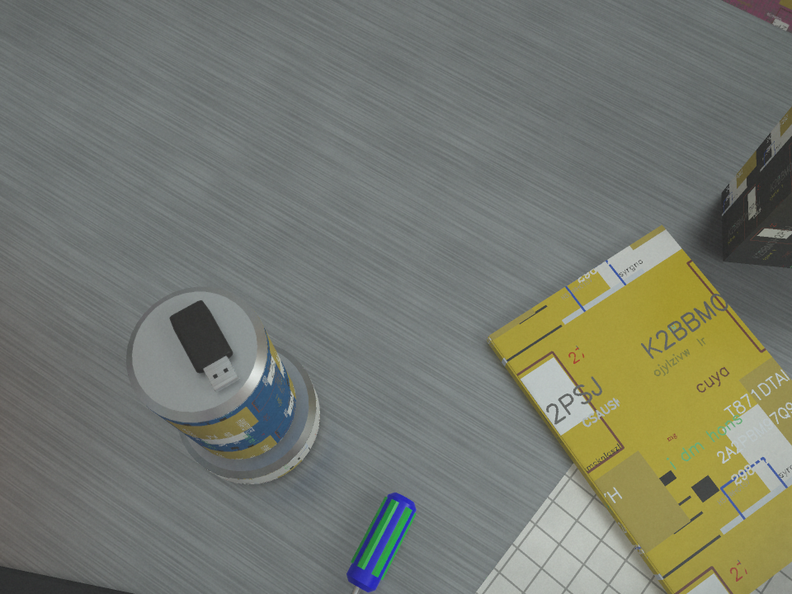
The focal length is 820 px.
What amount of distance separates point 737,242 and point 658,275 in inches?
2.13

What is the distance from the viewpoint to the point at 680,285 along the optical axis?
54.7 cm

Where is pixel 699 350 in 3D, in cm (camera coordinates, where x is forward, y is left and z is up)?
(53.2, -19.6, -3.4)

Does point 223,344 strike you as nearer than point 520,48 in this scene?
Yes

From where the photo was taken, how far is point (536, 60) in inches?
24.37

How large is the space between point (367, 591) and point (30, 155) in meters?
0.387

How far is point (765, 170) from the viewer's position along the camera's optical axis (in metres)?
0.506

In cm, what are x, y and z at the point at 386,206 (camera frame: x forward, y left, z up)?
(57.9, 0.7, 6.4)

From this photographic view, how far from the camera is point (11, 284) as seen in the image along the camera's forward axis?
22.07 inches

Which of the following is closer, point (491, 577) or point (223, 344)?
point (223, 344)

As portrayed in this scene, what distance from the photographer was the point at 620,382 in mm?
525

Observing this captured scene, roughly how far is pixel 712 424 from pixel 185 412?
0.329 m

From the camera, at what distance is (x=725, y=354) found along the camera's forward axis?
1.743 ft

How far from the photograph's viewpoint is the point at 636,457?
1.672ft

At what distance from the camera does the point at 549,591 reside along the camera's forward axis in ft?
1.617

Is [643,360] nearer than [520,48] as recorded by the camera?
Yes

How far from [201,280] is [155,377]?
0.191 meters
